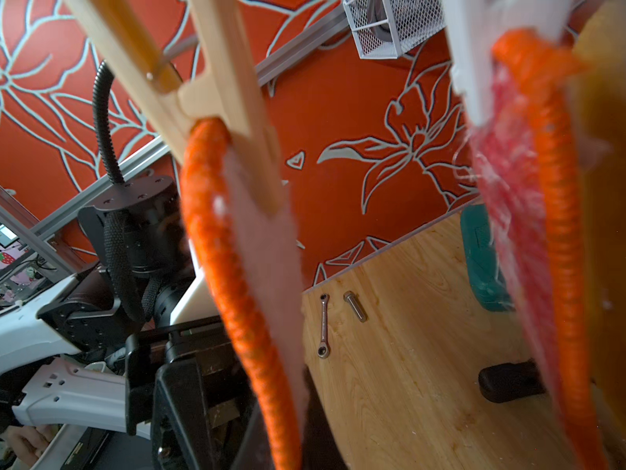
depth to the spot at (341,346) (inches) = 19.4
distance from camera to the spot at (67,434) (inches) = 22.3
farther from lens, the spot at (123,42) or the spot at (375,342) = spot at (375,342)
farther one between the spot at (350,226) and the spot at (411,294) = spot at (350,226)
